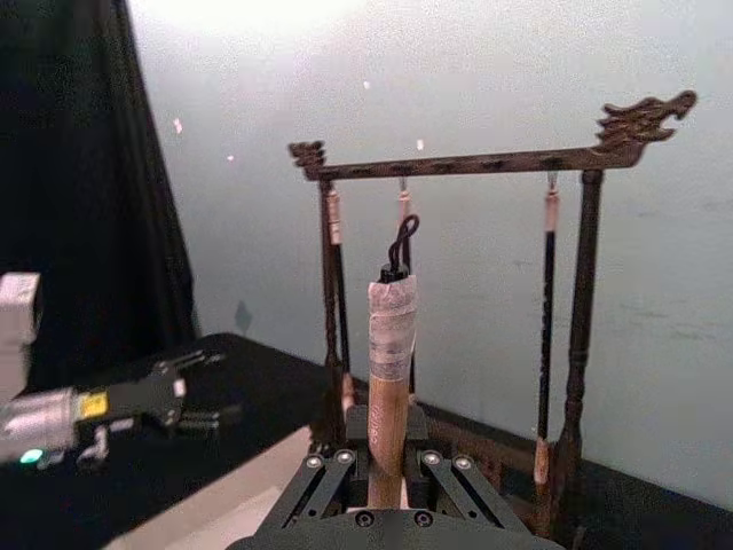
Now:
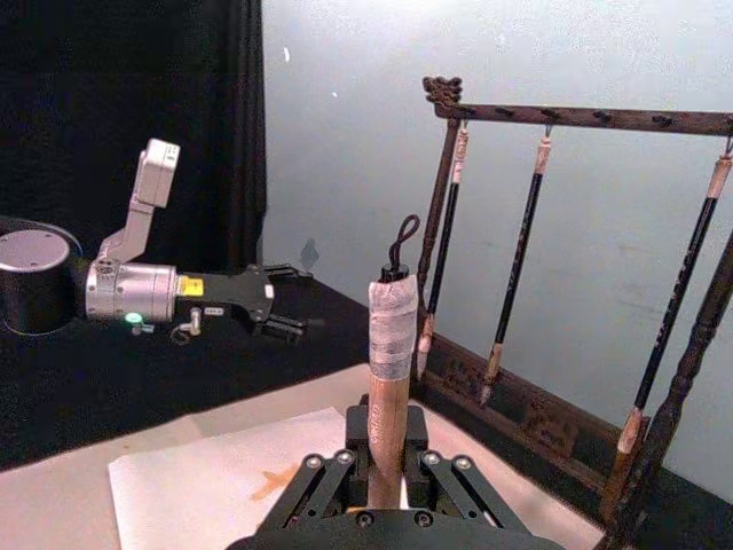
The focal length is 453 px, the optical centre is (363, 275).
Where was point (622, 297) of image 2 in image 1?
[529, 311]
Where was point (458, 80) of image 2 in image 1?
[320, 143]
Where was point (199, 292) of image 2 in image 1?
[102, 409]
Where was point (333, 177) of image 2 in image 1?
[247, 238]
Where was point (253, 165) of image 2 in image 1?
[169, 239]
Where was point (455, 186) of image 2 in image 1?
[337, 247]
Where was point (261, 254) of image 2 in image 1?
[198, 324]
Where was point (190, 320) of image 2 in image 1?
[95, 443]
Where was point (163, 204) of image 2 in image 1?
[30, 338]
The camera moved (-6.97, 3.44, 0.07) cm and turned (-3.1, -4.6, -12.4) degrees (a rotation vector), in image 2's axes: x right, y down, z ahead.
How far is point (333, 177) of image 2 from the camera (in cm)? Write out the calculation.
Same point in image 1: (247, 238)
Lens distortion: small
Corrected for the turn = (247, 238) rotated by (3.1, 4.6, 12.4) degrees = (297, 194)
Parallax in x = 297 − 333 = -36 px
Pixels from centre = 297 − 363 = -66 px
Depth = (focal length × move right − pixels from centre × move ahead) ÷ parallax = (453 × (-6.97) − (-66) × 0.07) ÷ (-36) = (-3157.41 − (-4.62)) ÷ (-36) = -3152.79 ÷ (-36) = 87.6 cm
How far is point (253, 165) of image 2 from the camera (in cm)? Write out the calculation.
Same point in image 1: (169, 239)
Lens distortion: small
Corrected for the turn = (169, 239) rotated by (3.1, 4.6, 12.4) degrees = (224, 180)
Parallax in x = 224 − 253 = -29 px
Pixels from centre = 224 − 363 = -139 px
Depth = (focal length × move right − pixels from centre × move ahead) ÷ parallax = (453 × (-6.97) − (-139) × 0.07) ÷ (-29) = (-3157.41 − (-9.73)) ÷ (-29) = -3147.68 ÷ (-29) = 108.5 cm
